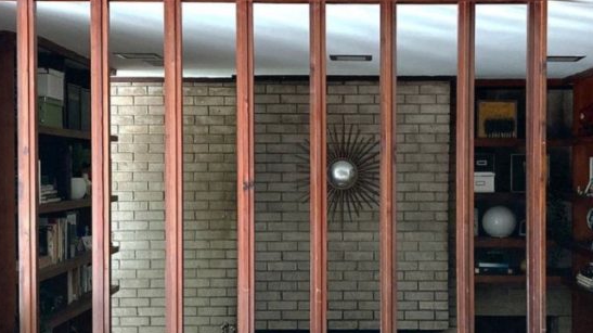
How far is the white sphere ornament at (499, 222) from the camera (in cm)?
613.7
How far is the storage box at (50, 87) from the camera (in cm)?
437.1
